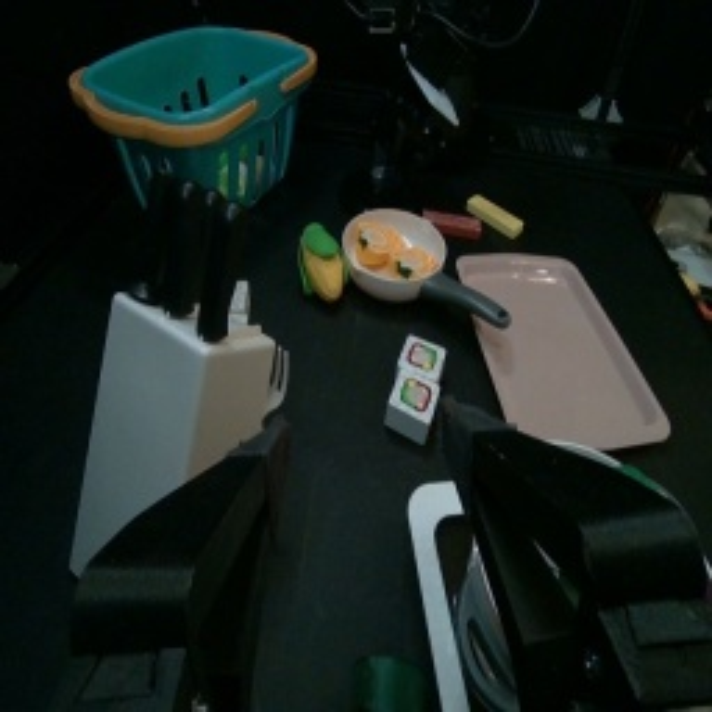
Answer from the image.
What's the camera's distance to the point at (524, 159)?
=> 0.701 m
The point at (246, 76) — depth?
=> 0.614 m
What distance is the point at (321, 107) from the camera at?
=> 0.725 m
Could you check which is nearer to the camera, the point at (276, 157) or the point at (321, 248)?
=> The point at (321, 248)
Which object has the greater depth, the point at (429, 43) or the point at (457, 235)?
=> The point at (457, 235)
